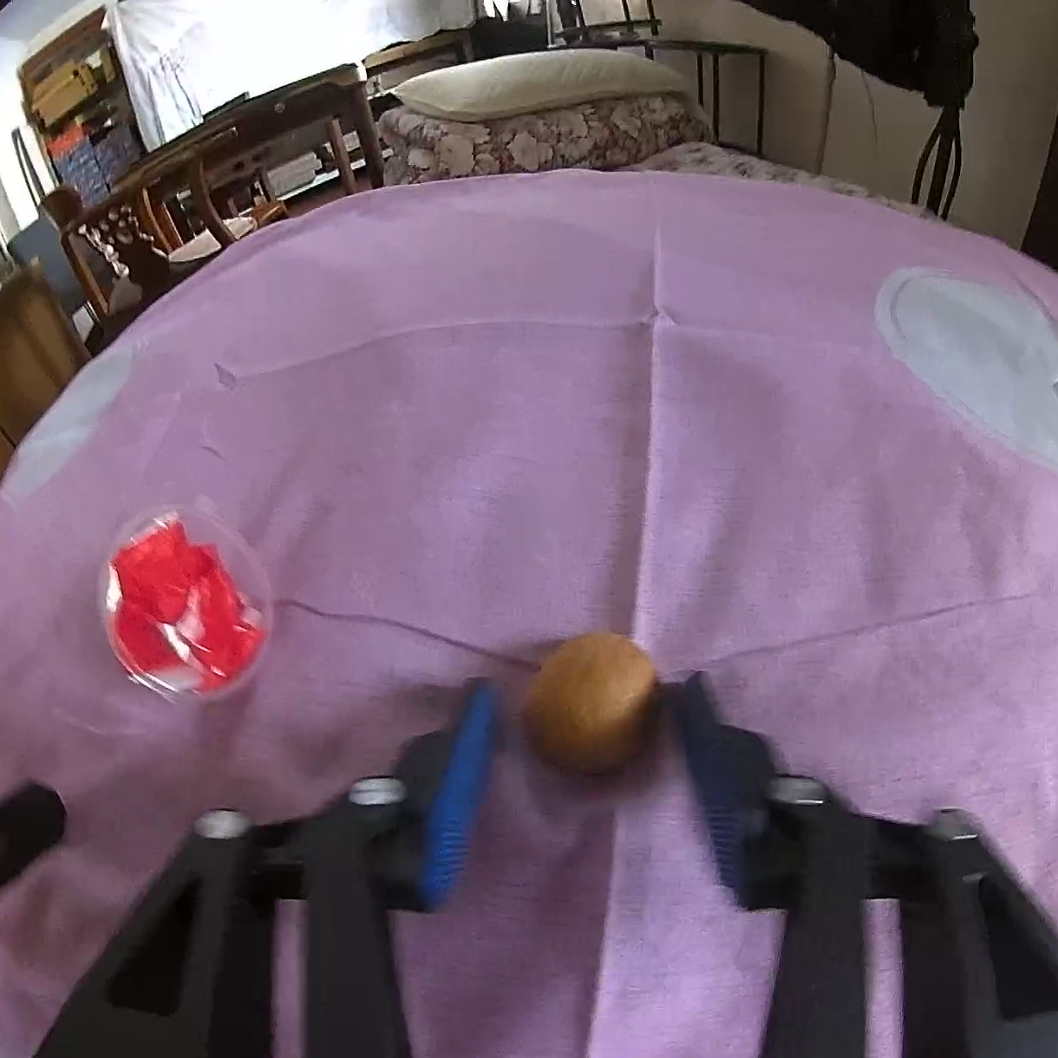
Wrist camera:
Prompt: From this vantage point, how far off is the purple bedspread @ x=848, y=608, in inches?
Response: approx. 4.9 inches

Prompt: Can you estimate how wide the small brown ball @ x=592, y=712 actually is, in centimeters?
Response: approx. 2.8 centimeters

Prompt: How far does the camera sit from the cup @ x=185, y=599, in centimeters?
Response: approx. 11.5 centimeters

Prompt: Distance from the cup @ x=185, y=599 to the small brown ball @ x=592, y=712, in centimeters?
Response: approx. 11.3 centimeters

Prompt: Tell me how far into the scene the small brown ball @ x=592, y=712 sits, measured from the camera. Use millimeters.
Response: approx. 108 millimeters

